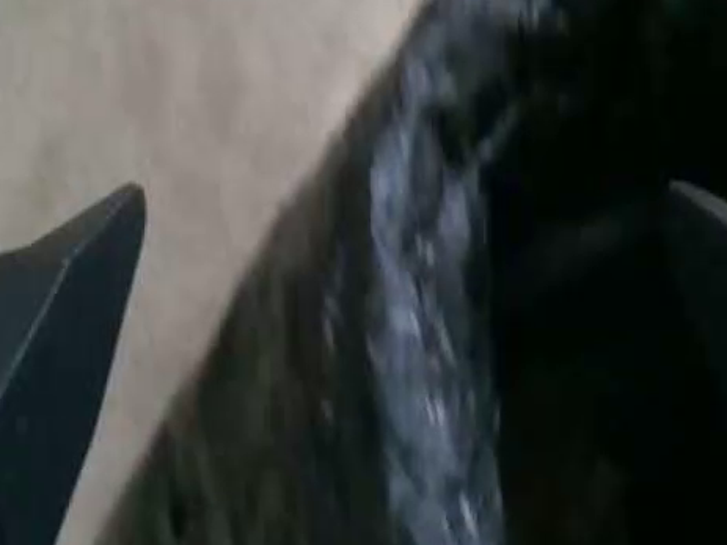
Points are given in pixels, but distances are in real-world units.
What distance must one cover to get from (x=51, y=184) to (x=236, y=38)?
15.0 centimetres

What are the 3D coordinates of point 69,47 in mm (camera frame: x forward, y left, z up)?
(465, 182, 104)

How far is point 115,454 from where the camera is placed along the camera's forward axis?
38.0cm

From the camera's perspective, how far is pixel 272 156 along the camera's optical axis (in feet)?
1.592

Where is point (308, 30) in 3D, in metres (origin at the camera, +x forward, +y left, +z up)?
(0.540, 0.040, 0.129)

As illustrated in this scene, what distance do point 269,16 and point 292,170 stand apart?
0.099 m

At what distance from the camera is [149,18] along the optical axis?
496 millimetres

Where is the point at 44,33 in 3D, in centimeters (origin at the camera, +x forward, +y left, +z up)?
(46.3, 19.7, 11.1)

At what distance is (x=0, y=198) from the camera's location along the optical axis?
1.353 ft

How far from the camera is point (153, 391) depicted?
0.399 metres

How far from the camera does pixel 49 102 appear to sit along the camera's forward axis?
446mm

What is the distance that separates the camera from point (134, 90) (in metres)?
0.471

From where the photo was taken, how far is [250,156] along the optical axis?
0.479m

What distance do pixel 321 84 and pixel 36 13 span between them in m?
0.185

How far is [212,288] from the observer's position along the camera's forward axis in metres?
0.433
